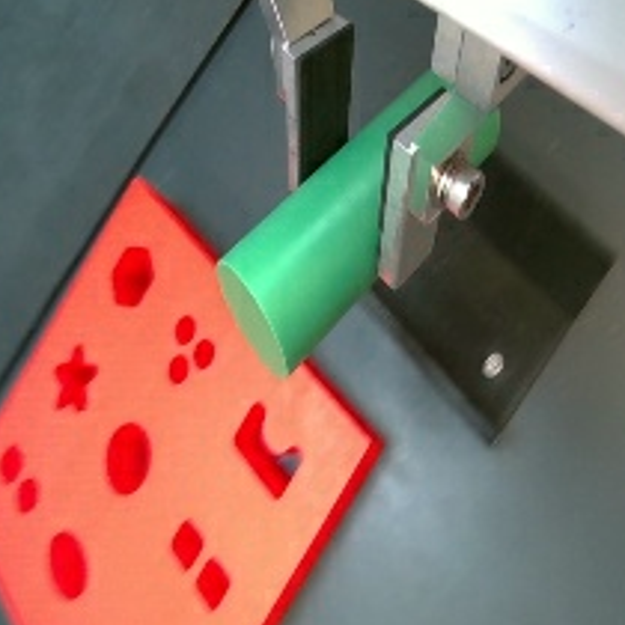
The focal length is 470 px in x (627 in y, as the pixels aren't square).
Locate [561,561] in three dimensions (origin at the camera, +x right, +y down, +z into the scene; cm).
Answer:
(14.4, 10.8, 26.5)

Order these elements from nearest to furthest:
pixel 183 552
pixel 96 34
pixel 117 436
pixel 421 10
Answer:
pixel 183 552, pixel 117 436, pixel 421 10, pixel 96 34

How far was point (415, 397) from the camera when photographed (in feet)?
1.007

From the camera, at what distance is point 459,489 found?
0.949 feet

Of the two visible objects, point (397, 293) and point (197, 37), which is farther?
point (197, 37)

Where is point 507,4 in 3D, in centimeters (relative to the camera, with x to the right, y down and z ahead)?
(2.8, -3.3, 6.4)

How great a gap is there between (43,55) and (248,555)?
12.79 inches

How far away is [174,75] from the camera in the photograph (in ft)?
1.307

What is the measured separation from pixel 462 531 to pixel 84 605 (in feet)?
0.808

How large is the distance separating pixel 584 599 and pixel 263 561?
0.604 feet

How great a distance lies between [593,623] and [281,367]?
234mm

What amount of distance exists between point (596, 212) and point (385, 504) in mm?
194

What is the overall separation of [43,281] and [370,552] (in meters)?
0.327

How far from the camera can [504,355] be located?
0.286 metres

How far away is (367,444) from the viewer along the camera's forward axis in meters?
0.264

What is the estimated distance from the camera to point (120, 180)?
0.409 metres

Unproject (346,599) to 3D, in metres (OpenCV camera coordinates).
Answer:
(0.022, 0.140, 0.302)

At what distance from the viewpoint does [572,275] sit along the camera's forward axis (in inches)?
10.44

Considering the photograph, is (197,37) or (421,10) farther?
(197,37)

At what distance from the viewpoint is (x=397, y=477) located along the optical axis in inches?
11.93

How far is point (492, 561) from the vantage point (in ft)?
0.908

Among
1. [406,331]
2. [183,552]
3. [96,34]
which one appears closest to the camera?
[406,331]
